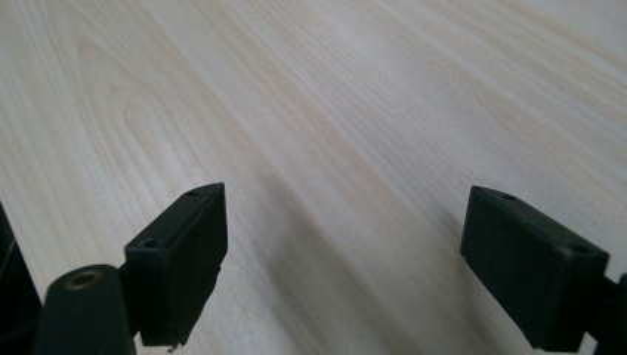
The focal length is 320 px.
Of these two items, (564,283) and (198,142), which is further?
(198,142)

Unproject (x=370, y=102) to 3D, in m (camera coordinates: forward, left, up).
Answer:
(0.128, -0.023, 0.030)

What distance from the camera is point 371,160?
0.122 metres

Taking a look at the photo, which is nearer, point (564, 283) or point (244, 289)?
point (564, 283)

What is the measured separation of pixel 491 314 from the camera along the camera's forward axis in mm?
102

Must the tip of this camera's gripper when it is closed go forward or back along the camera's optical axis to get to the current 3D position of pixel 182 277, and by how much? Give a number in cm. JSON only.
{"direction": "back", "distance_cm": 4.5}

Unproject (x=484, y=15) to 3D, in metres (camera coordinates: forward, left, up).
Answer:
(0.128, -0.069, 0.065)

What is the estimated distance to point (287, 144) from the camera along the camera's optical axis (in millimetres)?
130

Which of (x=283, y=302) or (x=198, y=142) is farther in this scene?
(x=198, y=142)

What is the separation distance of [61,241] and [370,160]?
135mm

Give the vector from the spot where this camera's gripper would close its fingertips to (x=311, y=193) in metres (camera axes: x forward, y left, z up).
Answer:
(0.011, 0.009, 0.000)

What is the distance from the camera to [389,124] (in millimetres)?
124

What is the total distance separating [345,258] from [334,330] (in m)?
0.024

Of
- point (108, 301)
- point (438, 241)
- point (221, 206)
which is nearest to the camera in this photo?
point (108, 301)

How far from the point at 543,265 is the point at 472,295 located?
0.153ft

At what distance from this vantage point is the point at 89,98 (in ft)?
0.507

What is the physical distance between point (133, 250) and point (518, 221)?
3.15 inches

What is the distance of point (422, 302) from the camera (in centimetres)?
10.7

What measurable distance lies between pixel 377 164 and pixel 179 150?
0.275 ft

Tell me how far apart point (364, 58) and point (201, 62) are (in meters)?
0.074

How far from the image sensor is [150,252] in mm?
61

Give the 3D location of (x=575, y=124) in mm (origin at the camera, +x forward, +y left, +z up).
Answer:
(111, -91, 18)

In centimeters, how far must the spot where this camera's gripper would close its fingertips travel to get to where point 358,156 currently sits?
2.0

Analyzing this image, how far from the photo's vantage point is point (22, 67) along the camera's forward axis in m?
0.168

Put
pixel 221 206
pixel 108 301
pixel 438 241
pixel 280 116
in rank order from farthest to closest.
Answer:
pixel 280 116, pixel 438 241, pixel 221 206, pixel 108 301

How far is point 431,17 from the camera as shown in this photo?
0.434ft

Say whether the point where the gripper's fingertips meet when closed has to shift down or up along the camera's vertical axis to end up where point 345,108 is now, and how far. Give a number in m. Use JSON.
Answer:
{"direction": "up", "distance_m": 0.034}
